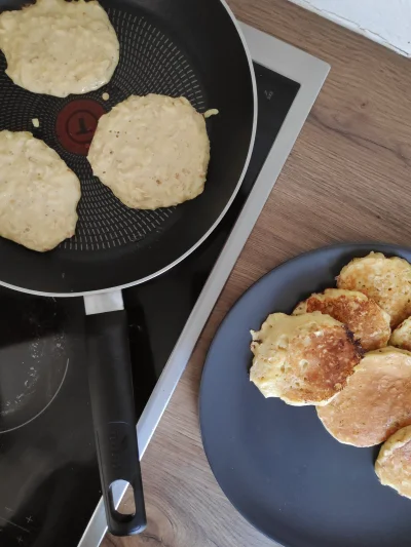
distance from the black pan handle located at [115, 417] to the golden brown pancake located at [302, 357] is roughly fifteen centimetres
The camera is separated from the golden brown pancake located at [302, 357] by sixty-six centimetres.
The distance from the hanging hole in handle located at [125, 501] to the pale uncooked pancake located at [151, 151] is twenty-eight centimetres.
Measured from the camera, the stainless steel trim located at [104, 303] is sixty-eight centimetres away.
